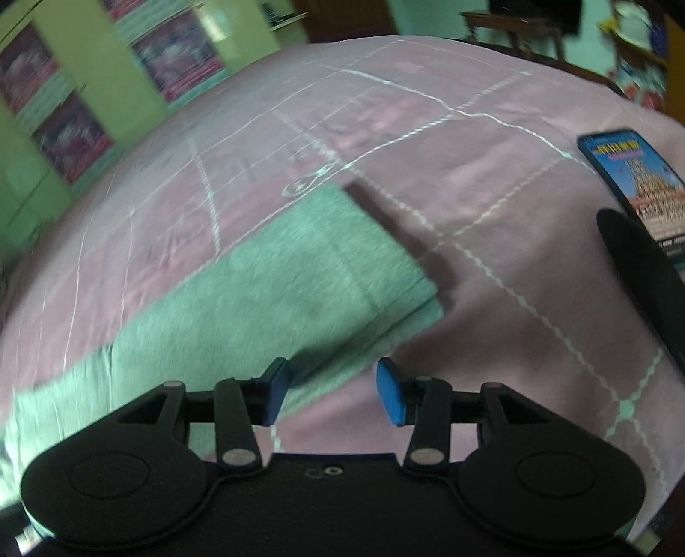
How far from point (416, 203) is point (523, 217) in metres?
0.081

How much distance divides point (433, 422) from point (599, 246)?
17.2cm

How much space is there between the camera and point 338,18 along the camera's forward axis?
6.108ft

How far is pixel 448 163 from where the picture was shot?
0.791 ft

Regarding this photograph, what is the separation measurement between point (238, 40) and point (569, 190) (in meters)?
1.989

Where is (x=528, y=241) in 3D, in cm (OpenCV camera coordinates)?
(11.9, -3.2, 17.3)

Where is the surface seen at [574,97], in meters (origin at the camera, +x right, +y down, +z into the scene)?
(0.264, -0.217, 0.231)

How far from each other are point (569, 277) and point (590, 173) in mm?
107

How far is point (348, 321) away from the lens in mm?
179

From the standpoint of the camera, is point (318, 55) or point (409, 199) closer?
point (409, 199)

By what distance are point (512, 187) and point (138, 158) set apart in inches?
43.28

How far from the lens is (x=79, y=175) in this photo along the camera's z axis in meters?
1.364

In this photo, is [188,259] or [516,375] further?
[188,259]

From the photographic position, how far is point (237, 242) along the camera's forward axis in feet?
0.960

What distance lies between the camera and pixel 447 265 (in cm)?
19.0

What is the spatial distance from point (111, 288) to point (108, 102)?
5.498 ft

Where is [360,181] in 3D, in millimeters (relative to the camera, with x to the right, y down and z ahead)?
(21, -98, 272)

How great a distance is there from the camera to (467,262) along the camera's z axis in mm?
185

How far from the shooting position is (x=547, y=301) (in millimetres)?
149

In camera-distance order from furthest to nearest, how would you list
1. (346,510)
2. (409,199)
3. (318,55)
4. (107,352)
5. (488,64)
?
1. (318,55)
2. (488,64)
3. (107,352)
4. (409,199)
5. (346,510)

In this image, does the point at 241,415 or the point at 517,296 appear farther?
the point at 517,296

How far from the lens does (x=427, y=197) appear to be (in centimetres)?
22.8

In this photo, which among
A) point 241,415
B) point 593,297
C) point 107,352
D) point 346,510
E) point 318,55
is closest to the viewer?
point 346,510
